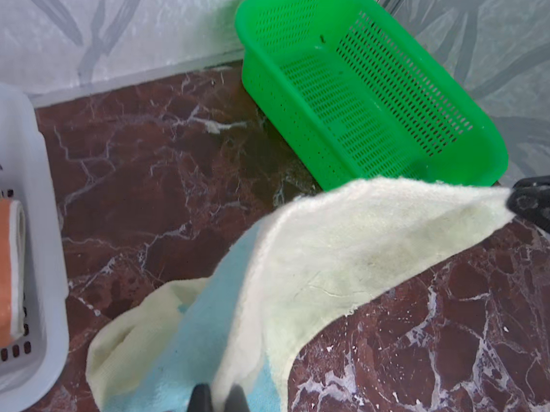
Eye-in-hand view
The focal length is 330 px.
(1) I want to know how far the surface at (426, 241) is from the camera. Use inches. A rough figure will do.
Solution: About 8 in.
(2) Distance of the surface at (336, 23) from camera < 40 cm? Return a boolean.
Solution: false
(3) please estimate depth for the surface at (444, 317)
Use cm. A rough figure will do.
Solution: I'd say 47 cm.
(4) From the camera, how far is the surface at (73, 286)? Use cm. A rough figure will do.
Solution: The surface at (73, 286) sits about 31 cm away.
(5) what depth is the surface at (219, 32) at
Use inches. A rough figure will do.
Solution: Approximately 21 in.
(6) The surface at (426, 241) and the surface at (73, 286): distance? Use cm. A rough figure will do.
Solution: Around 32 cm.
